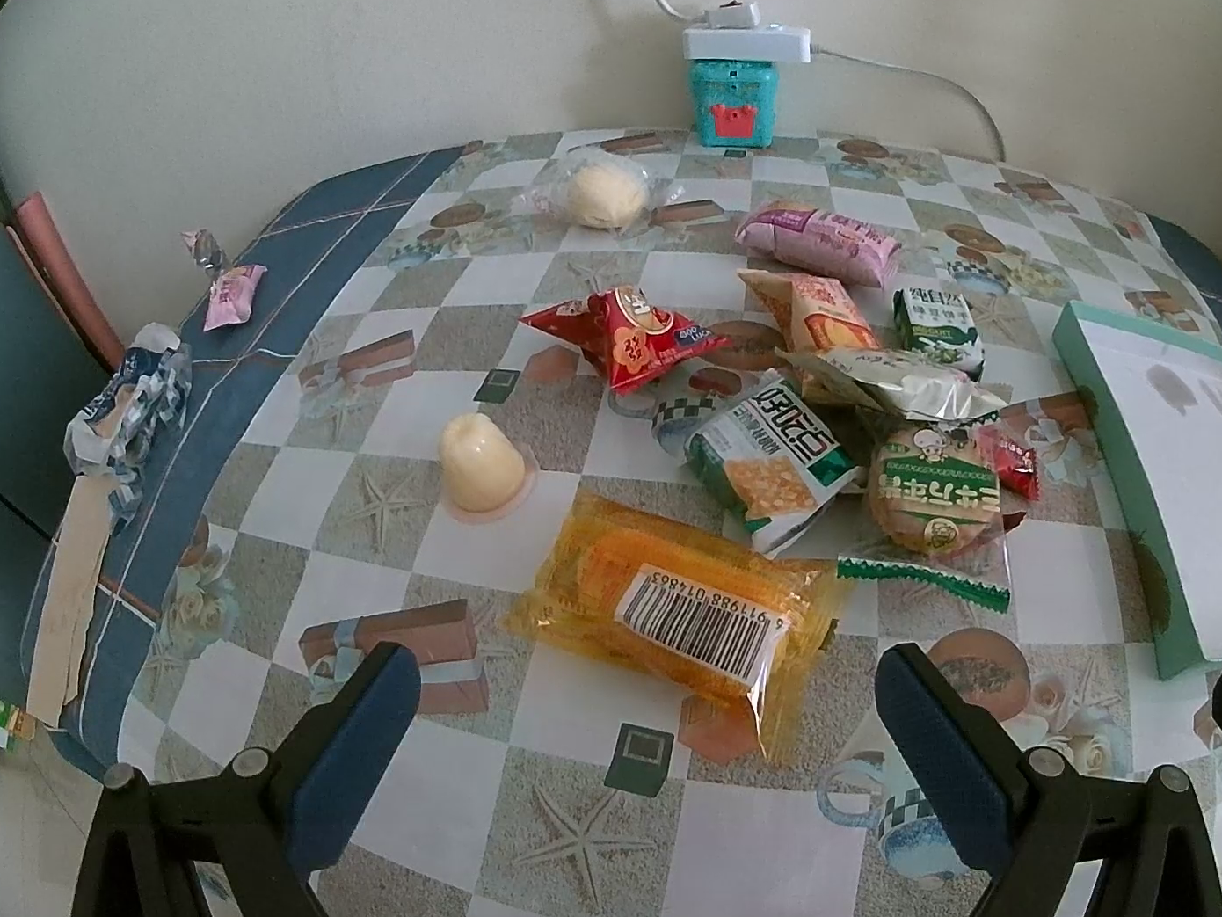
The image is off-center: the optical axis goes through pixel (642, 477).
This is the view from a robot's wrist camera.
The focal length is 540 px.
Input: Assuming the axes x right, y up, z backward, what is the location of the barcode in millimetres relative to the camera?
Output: (22, -41, -160)
